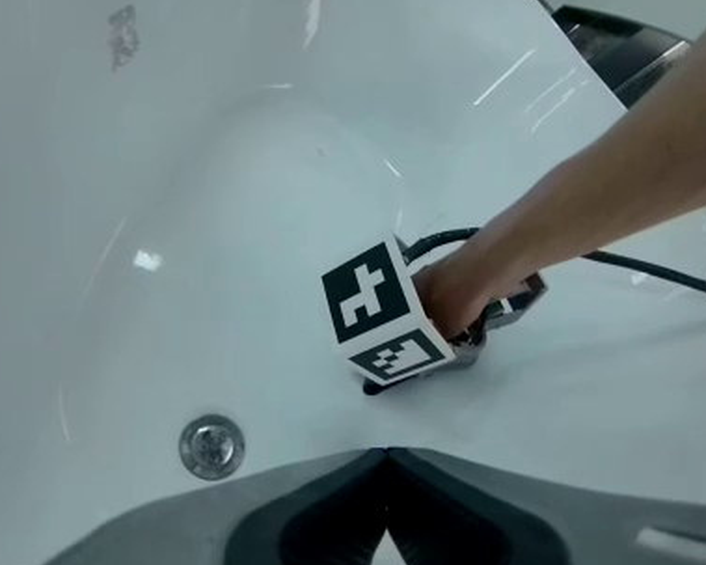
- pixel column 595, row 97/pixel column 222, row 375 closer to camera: pixel column 222, row 375
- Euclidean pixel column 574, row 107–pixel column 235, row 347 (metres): 0.651
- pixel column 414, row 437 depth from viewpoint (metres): 0.310
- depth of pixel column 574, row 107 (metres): 0.374
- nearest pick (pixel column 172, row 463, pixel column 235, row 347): pixel column 172, row 463
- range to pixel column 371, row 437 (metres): 0.320
